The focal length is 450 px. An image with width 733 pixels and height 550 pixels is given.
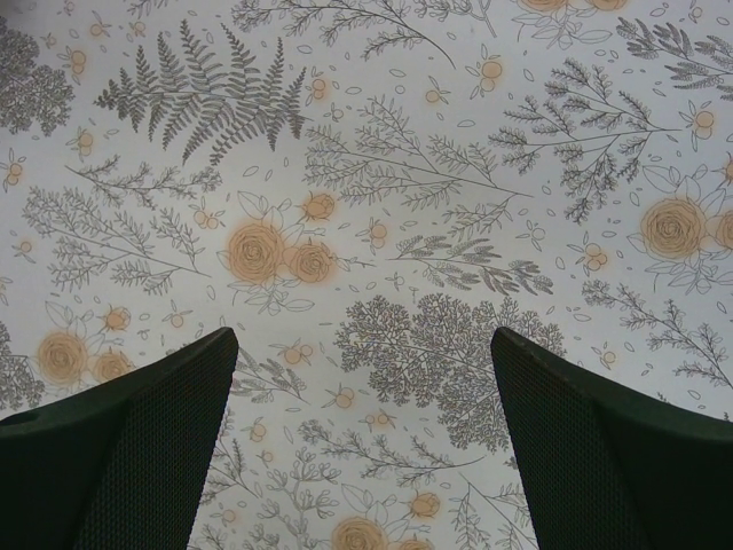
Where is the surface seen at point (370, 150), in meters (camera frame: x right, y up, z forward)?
(0.002, 0.088, 0.307)

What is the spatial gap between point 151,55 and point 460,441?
35.0 cm

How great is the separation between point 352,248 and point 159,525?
9.08 inches

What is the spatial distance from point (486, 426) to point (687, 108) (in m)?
0.245

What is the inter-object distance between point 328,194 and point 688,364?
0.264m

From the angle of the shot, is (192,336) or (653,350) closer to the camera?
(653,350)

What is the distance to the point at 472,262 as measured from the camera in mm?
303

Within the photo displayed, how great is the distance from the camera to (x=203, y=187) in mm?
320

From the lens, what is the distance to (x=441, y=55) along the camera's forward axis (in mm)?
300

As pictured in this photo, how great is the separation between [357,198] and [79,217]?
209mm

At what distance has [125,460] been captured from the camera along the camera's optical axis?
0.082 meters

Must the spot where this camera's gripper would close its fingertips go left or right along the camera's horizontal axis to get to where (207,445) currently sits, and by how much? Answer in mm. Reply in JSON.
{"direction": "left", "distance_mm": 43}

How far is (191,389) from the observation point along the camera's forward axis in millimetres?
112

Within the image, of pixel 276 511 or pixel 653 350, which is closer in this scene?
pixel 653 350

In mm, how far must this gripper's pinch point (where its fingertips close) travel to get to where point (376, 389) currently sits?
174

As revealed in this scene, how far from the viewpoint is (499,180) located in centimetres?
29.9

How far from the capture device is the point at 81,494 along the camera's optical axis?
0.070 meters

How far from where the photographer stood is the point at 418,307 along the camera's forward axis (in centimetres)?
30.8

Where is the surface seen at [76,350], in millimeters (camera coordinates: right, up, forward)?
(-219, -53, 335)

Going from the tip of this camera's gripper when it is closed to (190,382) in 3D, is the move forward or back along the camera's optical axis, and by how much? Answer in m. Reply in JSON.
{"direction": "back", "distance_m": 0.038}

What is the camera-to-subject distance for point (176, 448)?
0.104 metres

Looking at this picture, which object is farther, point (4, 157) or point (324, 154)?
point (4, 157)

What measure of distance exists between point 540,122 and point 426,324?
15.4 centimetres

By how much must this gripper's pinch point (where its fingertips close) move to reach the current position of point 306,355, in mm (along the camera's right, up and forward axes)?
(-41, -34, 168)

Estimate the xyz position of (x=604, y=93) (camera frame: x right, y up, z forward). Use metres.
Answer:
(0.154, 0.122, 0.290)
